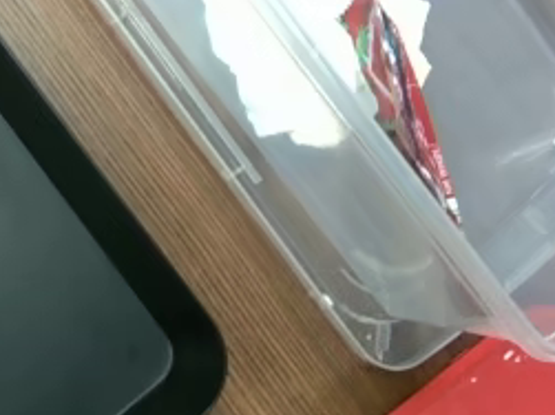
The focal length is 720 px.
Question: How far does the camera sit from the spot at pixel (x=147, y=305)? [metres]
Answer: 0.304

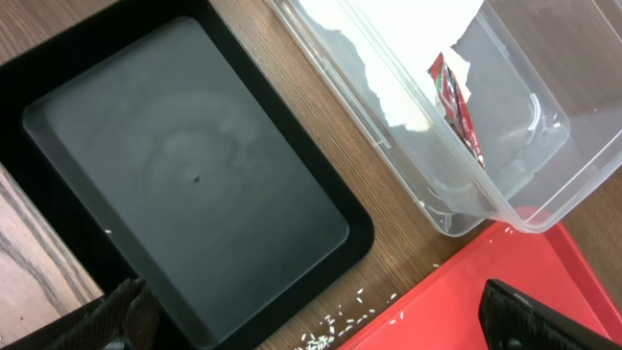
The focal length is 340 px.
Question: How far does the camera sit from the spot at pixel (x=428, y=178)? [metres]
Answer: 0.313

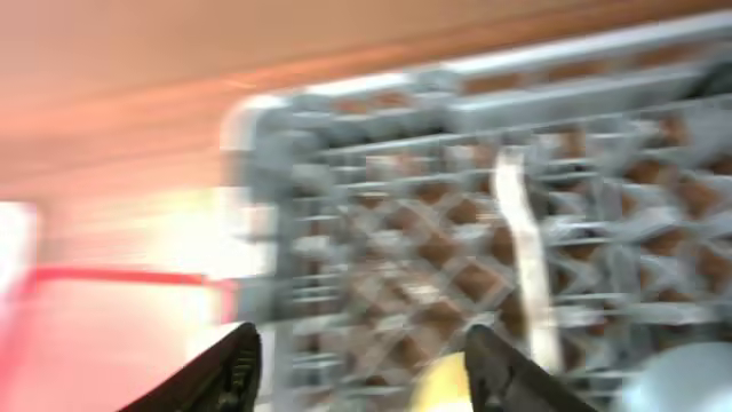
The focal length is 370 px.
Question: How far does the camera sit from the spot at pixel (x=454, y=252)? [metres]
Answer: 0.304

